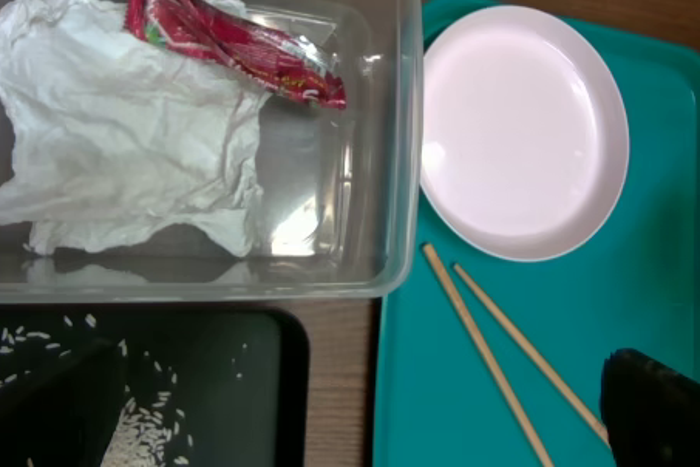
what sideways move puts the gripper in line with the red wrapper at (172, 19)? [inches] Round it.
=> Left: 4 in
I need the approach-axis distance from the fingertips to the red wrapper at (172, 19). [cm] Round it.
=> ~22 cm
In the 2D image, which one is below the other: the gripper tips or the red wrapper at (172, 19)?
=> The gripper tips
